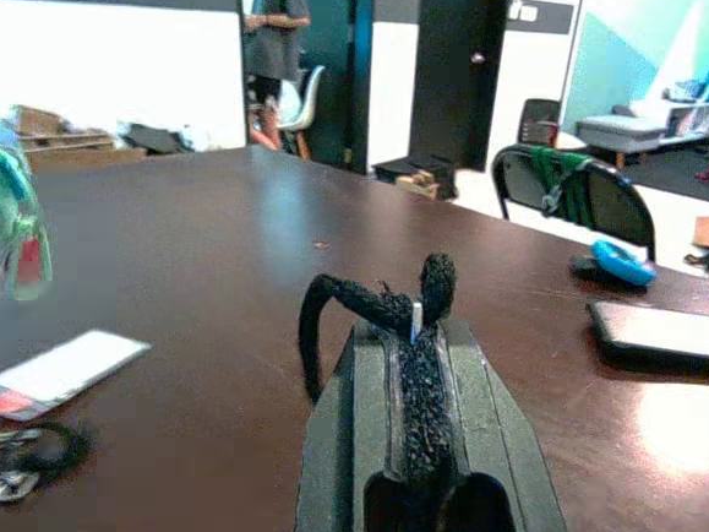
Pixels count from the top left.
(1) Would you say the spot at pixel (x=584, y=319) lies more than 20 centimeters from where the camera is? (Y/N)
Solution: Y
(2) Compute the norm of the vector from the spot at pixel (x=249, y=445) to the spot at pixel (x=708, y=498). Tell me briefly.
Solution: roughly 25.3 centimeters
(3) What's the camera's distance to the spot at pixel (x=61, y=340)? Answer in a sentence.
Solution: It's 39.2 centimeters away.
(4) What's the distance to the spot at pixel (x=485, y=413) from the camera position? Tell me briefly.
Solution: Around 7.7 centimeters.
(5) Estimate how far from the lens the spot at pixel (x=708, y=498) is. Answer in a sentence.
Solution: It's 26.8 centimeters away.
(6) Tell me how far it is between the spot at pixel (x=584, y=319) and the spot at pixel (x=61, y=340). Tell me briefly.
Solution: Approximately 44.0 centimeters.
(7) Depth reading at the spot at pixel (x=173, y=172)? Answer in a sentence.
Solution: The spot at pixel (x=173, y=172) sits about 87.9 centimeters away.
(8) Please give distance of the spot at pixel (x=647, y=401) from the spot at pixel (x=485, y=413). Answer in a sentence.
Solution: They're about 32.6 centimeters apart.
